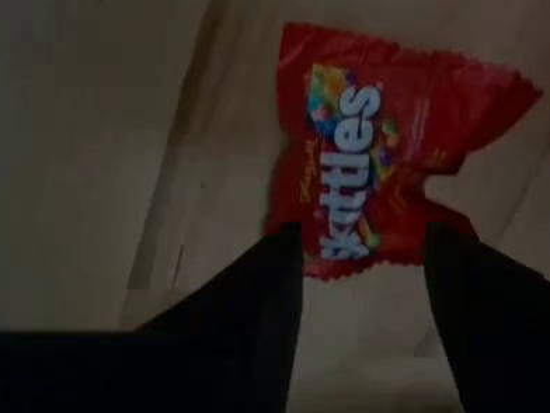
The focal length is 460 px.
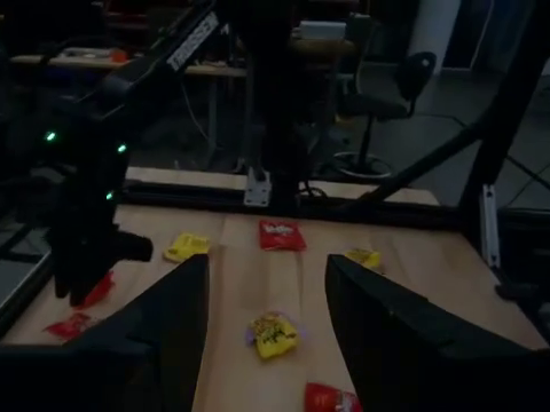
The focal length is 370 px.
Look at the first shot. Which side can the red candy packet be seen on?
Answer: Right.
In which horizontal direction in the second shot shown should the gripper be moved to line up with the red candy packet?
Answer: Left.
